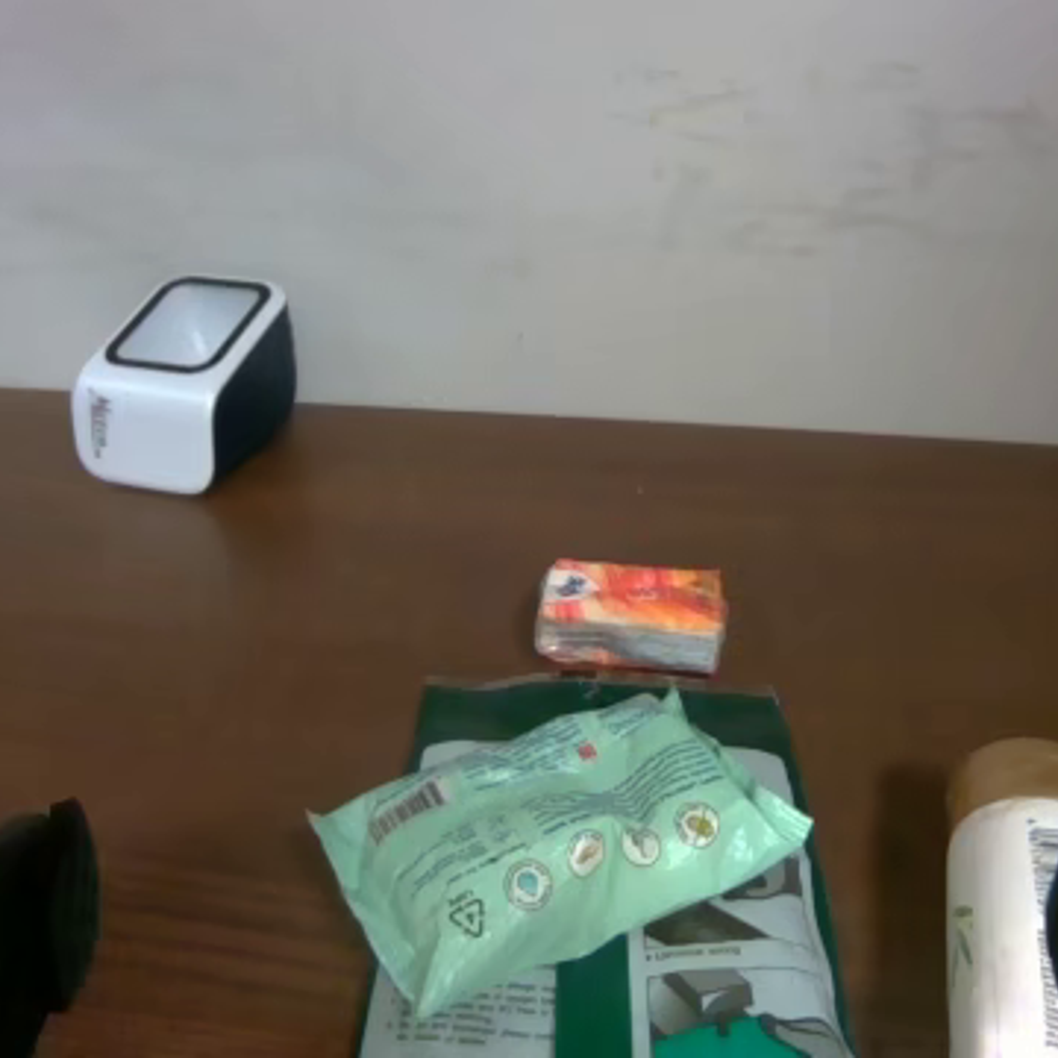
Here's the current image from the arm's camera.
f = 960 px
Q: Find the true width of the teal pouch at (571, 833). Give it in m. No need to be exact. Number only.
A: 0.07
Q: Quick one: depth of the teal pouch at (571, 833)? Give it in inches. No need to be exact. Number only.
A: 10
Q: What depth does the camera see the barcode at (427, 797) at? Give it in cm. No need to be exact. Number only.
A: 28
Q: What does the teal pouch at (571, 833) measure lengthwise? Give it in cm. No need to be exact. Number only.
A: 12
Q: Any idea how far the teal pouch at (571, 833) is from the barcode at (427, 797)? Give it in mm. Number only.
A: 46
